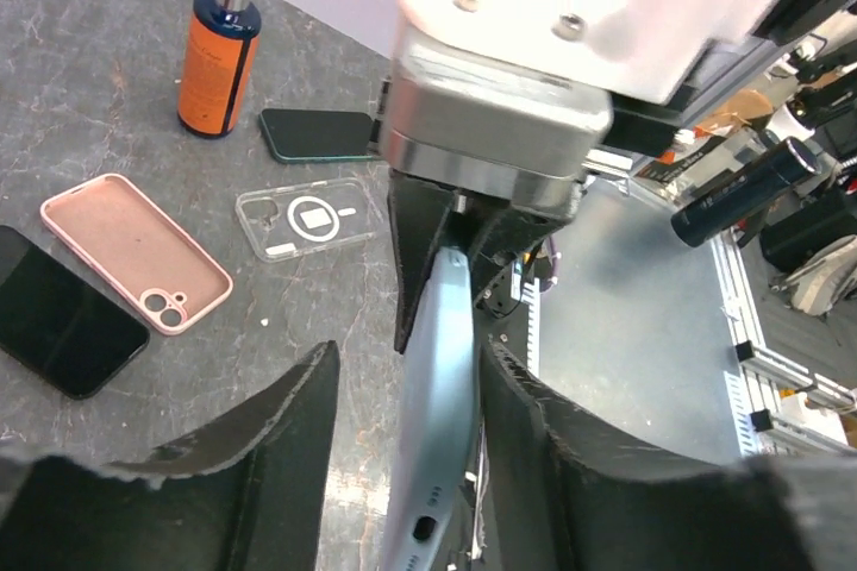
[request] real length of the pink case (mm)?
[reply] approx. 156 millimeters
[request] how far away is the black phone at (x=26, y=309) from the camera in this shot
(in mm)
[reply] approx. 372 millimeters
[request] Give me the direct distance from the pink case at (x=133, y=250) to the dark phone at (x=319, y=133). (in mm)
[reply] approx. 252 millimeters
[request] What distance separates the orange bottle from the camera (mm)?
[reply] approx. 450 millimeters
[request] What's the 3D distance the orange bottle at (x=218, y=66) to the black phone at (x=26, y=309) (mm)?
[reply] approx. 251 millimeters
